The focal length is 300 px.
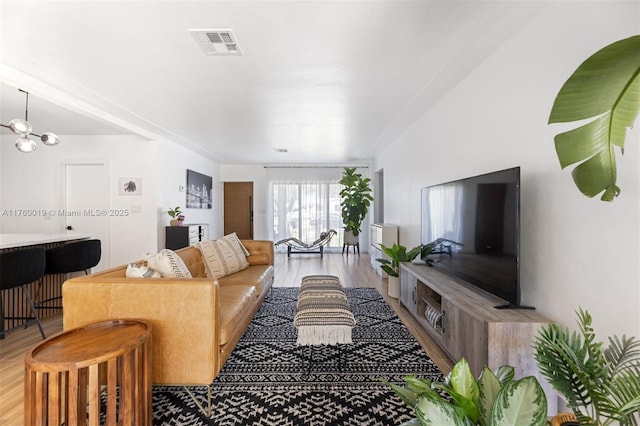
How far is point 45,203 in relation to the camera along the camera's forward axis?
16.3ft

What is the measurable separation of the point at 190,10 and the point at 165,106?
2053 millimetres

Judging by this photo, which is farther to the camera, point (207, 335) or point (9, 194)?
point (9, 194)

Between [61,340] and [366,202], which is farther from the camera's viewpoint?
[366,202]

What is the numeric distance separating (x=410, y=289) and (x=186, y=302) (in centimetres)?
220

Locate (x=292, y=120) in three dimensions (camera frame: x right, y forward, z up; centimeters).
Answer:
(-38, 416, 127)

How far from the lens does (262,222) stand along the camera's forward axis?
26.8ft

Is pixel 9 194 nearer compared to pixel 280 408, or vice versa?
pixel 280 408

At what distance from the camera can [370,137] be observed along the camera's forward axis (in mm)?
5156

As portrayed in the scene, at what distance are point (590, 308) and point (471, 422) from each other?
3.79 ft

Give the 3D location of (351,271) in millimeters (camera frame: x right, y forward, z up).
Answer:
(585, 5621, -1087)

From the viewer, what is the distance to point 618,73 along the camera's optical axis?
642mm

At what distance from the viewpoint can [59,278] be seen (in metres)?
3.46

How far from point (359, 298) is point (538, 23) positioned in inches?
124

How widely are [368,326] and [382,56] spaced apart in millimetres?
2432

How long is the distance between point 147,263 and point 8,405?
3.50 ft

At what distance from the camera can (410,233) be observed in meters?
4.31

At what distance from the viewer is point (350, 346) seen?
102 inches

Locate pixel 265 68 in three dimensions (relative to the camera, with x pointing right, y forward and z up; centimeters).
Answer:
(-47, 263, 126)

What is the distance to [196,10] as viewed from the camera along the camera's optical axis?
6.16 ft

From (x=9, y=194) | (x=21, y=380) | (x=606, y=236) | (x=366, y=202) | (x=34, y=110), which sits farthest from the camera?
(x=366, y=202)

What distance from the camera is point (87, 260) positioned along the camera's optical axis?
3.33 metres

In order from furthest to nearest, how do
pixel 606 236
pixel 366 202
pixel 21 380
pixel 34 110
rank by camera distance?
1. pixel 366 202
2. pixel 34 110
3. pixel 21 380
4. pixel 606 236
